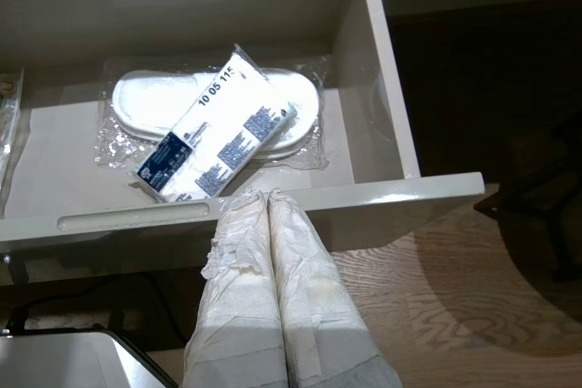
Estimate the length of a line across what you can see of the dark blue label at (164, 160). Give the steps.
True size ~ 6.5 cm
Edge pixels: (147, 182), (181, 140)
Size in the image = sqrt((181 - 147)**2 + (182 - 140)**2) = 54 px
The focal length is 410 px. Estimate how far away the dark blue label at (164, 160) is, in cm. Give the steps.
Distance from the camera = focal length * true size / size in the image = 410 * 6.5 / 54 = 49.4 cm
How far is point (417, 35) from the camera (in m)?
0.944
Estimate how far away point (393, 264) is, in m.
0.847
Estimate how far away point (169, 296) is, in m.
0.856
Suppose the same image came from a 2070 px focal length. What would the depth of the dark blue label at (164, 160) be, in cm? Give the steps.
Distance from the camera = focal length * true size / size in the image = 2070 * 6.5 / 54 = 249.2 cm
